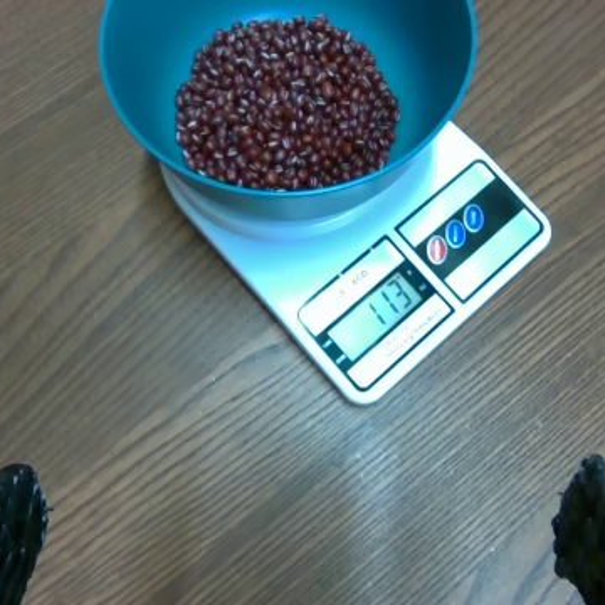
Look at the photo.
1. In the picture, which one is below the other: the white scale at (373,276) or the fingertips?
The fingertips
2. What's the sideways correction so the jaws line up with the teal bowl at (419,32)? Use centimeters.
Right 5.6 cm
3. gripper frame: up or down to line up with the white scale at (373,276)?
Down
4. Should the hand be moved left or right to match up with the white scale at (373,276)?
Right
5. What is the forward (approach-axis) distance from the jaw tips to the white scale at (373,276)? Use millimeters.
Approximately 197 mm
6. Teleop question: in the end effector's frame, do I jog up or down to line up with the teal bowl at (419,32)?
Up
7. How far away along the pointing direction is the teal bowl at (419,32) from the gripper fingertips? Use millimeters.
Approximately 243 mm
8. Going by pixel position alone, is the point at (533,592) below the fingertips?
Yes
